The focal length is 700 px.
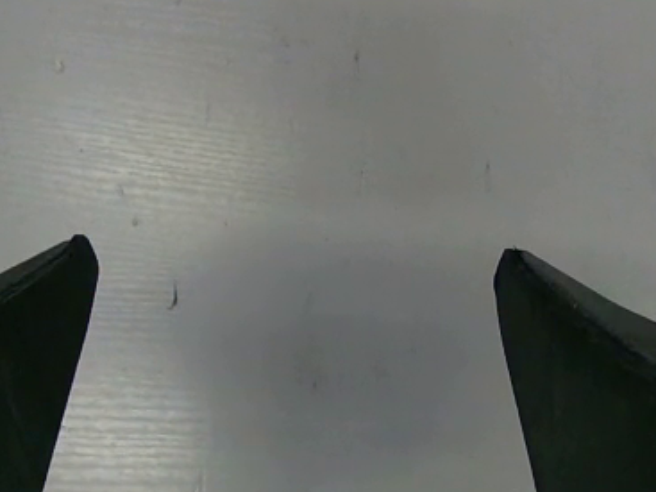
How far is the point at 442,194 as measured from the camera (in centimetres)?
35.1

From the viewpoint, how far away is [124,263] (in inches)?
13.06

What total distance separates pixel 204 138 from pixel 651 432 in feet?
0.916

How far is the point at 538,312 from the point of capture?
123 mm

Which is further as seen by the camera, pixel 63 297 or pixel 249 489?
pixel 249 489

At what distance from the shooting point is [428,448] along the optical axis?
35.6cm

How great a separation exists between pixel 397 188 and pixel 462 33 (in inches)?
3.41

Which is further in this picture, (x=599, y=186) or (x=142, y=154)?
(x=599, y=186)

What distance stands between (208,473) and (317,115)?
179 mm

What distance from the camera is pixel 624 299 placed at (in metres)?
0.367

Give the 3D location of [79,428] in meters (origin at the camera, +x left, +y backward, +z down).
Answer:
(0.116, -0.333, 0.084)

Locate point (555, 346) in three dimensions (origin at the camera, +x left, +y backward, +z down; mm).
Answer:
(-36, -115, 16)

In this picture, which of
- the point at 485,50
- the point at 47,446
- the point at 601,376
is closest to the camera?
the point at 601,376

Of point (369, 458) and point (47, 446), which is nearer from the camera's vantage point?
point (47, 446)

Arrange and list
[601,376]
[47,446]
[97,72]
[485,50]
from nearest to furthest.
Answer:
[601,376] → [47,446] → [97,72] → [485,50]

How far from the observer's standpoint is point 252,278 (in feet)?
1.116

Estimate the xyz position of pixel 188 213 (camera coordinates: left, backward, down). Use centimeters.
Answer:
(6.7, -33.5, -1.6)

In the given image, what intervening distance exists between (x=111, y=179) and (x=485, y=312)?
19.4 centimetres

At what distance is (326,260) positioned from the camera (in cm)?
34.5

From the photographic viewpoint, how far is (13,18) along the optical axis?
1.048 feet

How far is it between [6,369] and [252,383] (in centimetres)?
23.7

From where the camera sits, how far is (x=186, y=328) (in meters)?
0.337

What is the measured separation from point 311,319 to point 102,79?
0.501 ft
